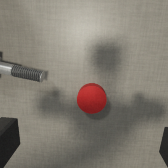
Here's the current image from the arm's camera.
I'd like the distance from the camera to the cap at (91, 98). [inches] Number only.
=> 8.2
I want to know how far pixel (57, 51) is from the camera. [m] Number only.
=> 0.209
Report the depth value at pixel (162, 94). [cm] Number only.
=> 21.5
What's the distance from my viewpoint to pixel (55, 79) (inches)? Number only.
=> 8.7
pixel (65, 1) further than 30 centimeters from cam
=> No.
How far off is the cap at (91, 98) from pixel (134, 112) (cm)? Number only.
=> 7.3
